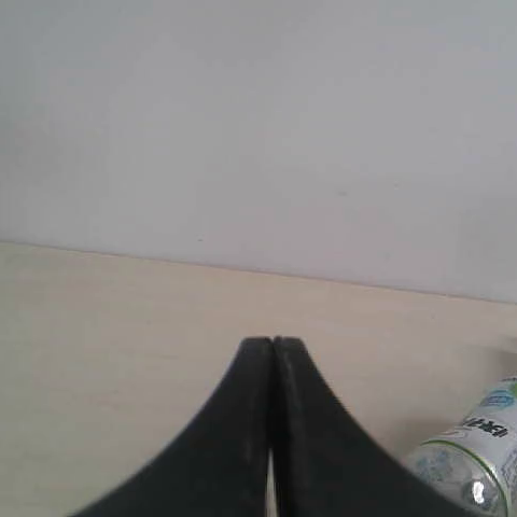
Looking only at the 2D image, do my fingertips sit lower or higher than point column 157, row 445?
higher
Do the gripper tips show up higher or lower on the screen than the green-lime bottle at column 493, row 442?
higher
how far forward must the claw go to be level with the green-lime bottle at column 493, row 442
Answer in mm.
193
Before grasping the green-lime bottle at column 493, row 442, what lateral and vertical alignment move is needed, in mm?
right: 151, then down: 190
